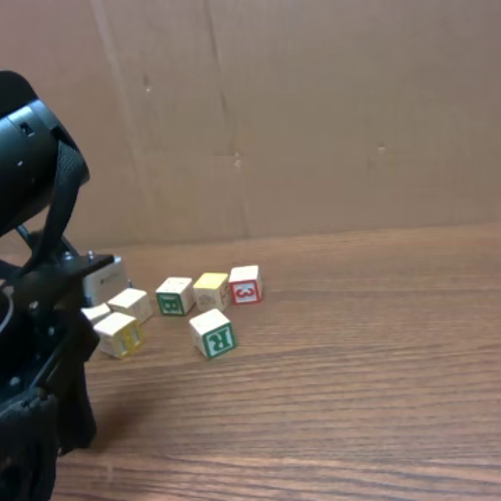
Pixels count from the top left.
[request] Give me the fingertip distance to the green-lettered cube. Use inches.
[reply] 12.7 in
